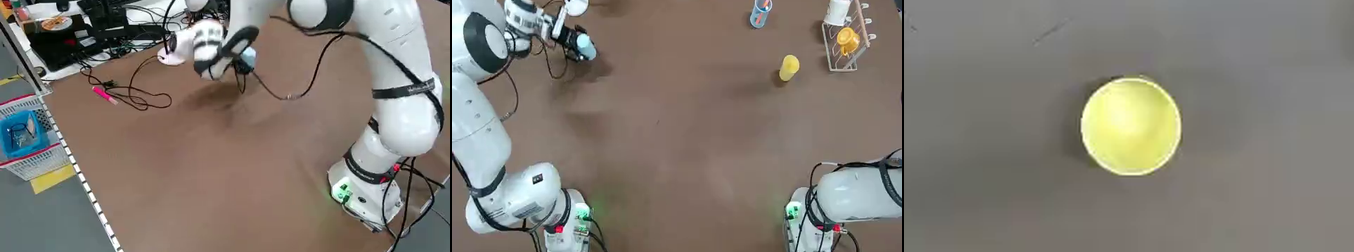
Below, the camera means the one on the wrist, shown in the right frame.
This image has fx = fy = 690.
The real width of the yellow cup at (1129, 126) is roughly 85 millimeters.
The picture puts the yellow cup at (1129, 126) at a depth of 593 millimeters.
